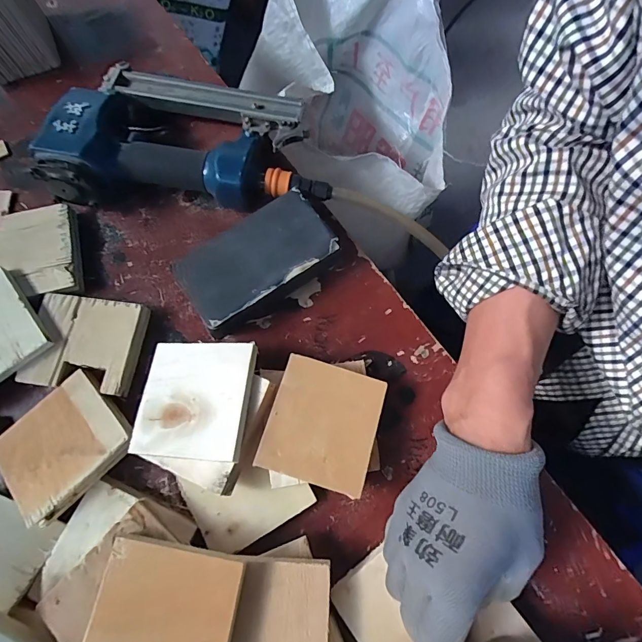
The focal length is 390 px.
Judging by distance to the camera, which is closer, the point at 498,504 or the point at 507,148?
the point at 498,504

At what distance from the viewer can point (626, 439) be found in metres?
0.355

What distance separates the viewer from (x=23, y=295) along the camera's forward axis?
1.122 ft

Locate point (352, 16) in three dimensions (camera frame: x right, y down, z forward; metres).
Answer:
(0.046, -0.453, 0.582)

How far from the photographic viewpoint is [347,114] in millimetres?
724

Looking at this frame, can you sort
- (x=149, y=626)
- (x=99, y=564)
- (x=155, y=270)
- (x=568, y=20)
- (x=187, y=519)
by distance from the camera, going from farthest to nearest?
1. (x=155, y=270)
2. (x=187, y=519)
3. (x=99, y=564)
4. (x=149, y=626)
5. (x=568, y=20)

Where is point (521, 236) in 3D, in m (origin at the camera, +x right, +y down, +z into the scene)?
(0.134, -0.057, 0.262)

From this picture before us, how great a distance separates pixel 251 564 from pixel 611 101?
0.370m

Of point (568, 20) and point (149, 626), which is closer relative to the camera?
point (568, 20)

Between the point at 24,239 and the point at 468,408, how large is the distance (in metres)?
0.412

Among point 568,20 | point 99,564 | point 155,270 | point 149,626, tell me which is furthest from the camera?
point 155,270

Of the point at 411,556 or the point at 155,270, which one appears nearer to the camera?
the point at 411,556

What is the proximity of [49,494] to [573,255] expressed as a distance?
41.0 cm

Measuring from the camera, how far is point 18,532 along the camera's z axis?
29.7 cm

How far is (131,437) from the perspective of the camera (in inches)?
12.08

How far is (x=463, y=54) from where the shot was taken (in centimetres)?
123.1

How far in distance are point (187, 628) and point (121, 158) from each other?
375 millimetres

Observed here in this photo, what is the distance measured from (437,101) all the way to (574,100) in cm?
38.5

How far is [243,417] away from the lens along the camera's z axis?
296 mm

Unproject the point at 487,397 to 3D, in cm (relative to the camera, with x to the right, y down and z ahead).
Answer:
(10.7, 4.9, 25.2)

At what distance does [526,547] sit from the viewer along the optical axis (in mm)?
229

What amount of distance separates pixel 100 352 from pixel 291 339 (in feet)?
0.539

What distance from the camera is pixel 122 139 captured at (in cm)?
36.2
